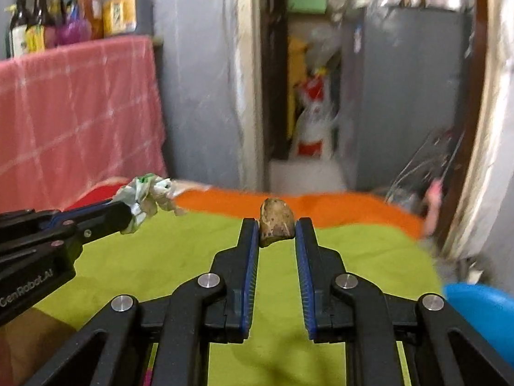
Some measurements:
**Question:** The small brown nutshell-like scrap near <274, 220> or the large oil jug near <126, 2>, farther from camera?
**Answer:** large oil jug

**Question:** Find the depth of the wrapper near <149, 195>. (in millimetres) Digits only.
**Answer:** 165

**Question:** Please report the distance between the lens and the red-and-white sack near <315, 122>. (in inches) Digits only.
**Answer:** 64

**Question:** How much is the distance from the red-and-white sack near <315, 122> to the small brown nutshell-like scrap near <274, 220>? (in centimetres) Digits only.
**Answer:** 153

